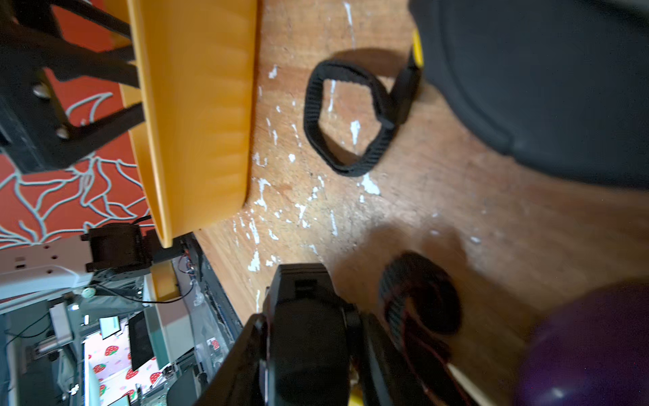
The spot at (190,324) has a depth from the camera of 70.3 centimeters.
The spot at (201,103) lies at a distance from the spot at (409,27) of about 11.2 centimeters.
Measured from the camera, the spot at (266,310) is 9.7 centimeters away.
The camera sees the spot at (409,27) at a depth of 7.7 centimeters.
From the look of it, the spot at (408,200) is 8.9 centimeters from the camera.
The real-world distance between the spot at (190,324) and the spot at (266,310) is approximately 77.9 centimeters.
Looking through the camera, the spot at (435,112) is about 7.6 centimeters away.
